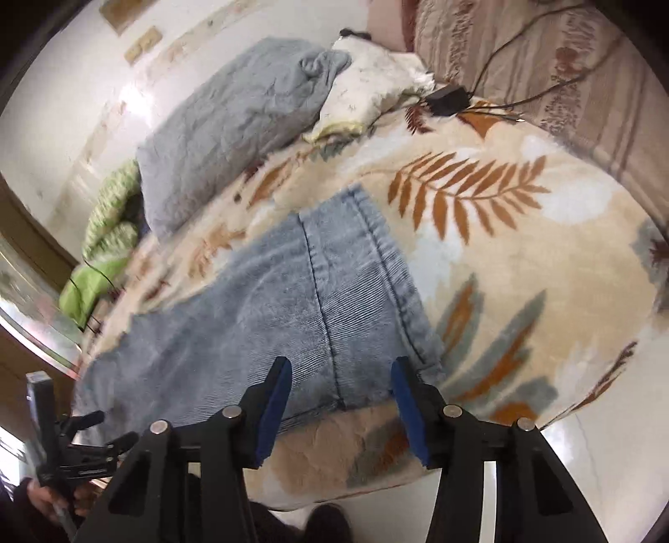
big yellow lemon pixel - Big yellow lemon not found
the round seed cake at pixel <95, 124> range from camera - Can't see any round seed cake
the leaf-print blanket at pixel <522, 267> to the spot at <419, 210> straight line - 98mm
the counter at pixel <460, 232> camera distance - Not found
